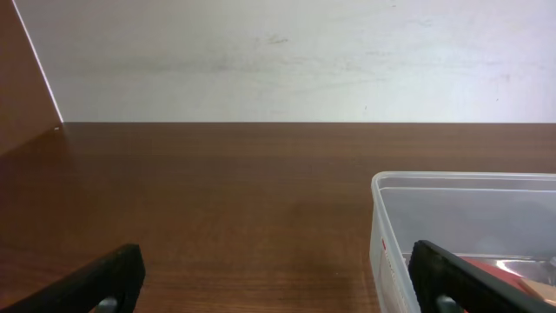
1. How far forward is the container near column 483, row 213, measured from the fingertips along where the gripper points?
0.150 m
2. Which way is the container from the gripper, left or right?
right
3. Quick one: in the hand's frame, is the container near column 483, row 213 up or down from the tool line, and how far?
0.096 m down
